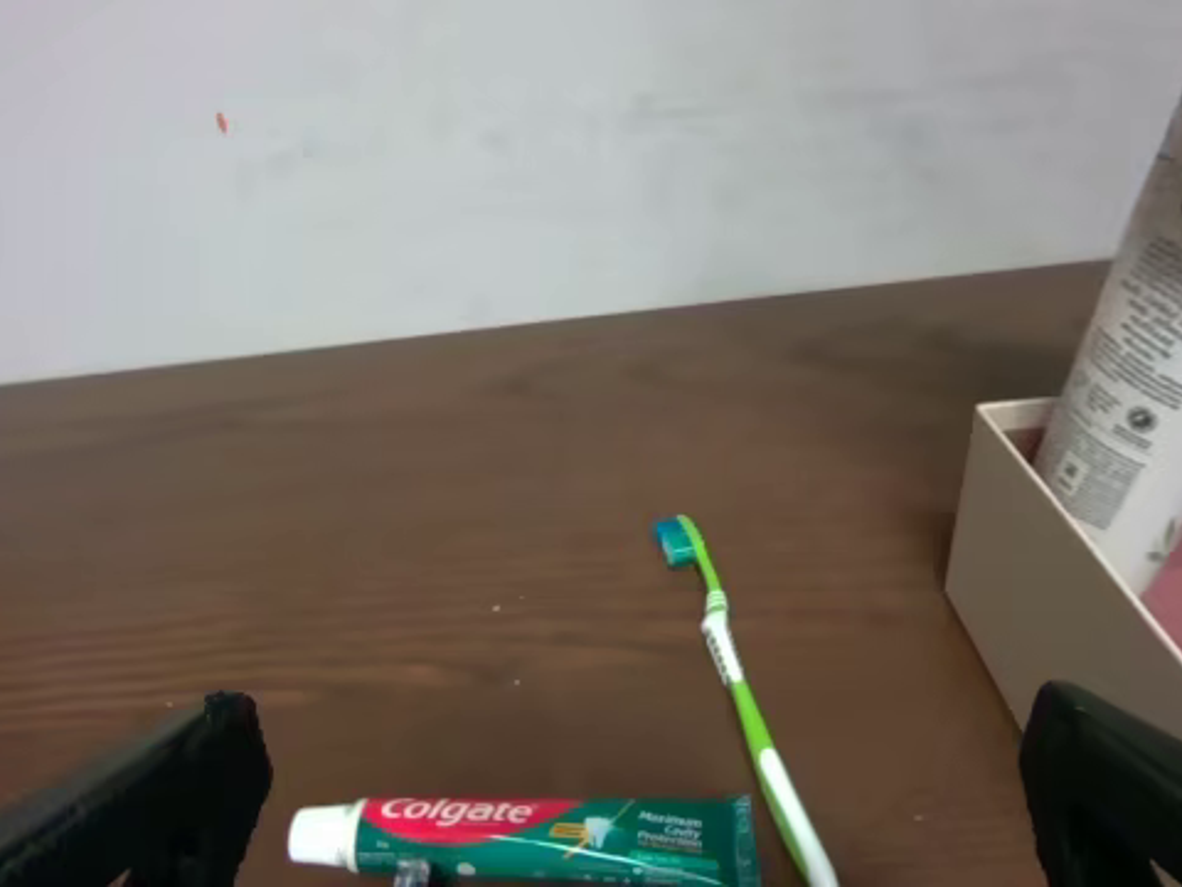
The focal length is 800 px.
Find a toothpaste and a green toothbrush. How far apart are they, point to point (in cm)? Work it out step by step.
Toothpaste: pixel (621, 838), depth: about 24.3 cm
Green toothbrush: pixel (680, 540), depth: about 37.5 cm
Offset across the image: about 8.0 cm
Depth offset = 37.5 - 24.3 = 13.2 cm
Distance = sqrt(offset across the image^2 + depth offset^2) = sqrt(8.0^2 + 13.2^2) = 15.4 cm
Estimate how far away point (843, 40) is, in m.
0.54
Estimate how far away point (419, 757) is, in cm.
29.6
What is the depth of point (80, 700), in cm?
33.3
